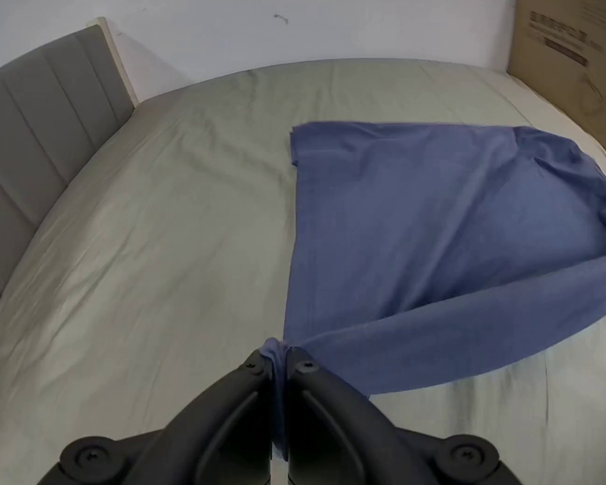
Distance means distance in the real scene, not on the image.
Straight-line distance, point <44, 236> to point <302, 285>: 0.50 metres.
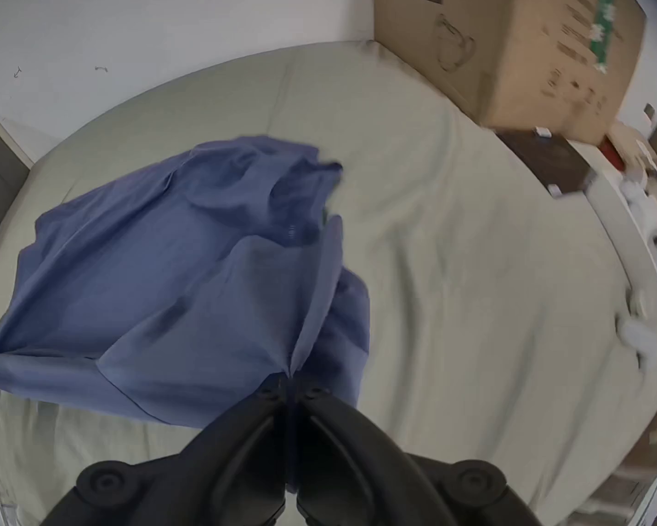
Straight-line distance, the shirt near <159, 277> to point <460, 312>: 0.32 metres.
